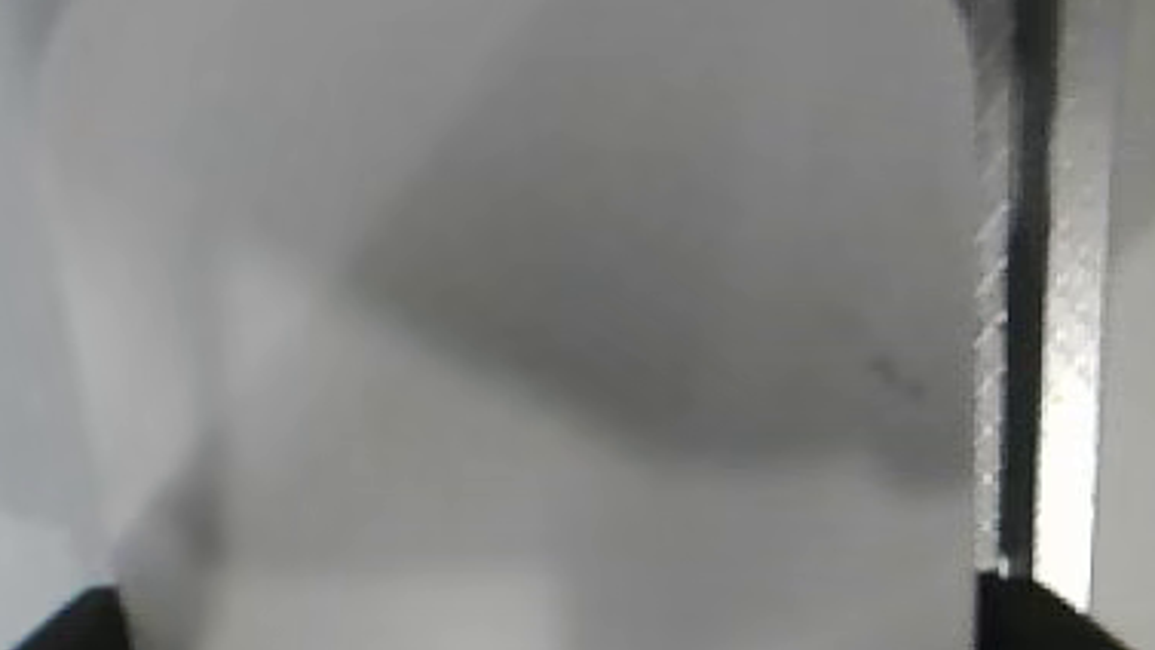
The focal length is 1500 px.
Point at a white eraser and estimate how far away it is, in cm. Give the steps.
Position in the image: (534, 455)
Edges: (114, 510), (975, 510)
Apparent span = 975 - 114 = 861 px
Real span: about 6.1 cm
Distance from the camera = focal length * real span / apparent span = 1500 * 6.1 / 861 = 10.6 cm
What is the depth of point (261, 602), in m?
0.110
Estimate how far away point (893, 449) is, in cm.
10.4
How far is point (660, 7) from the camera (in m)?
0.097
